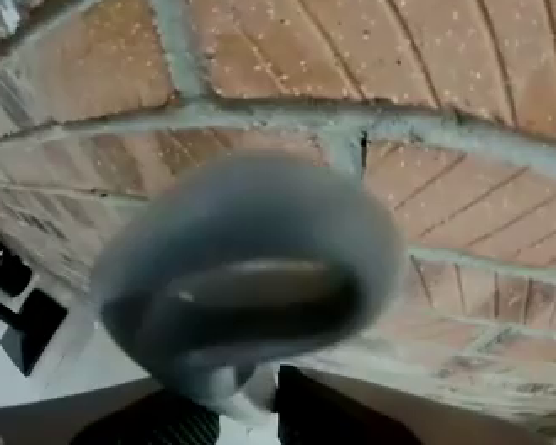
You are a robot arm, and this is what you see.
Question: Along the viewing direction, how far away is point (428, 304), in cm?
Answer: About 14.2 cm

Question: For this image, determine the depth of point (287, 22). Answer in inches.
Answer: About 2.5 in

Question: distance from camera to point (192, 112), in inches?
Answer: About 3.8 in

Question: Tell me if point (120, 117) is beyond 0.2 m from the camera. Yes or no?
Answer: No

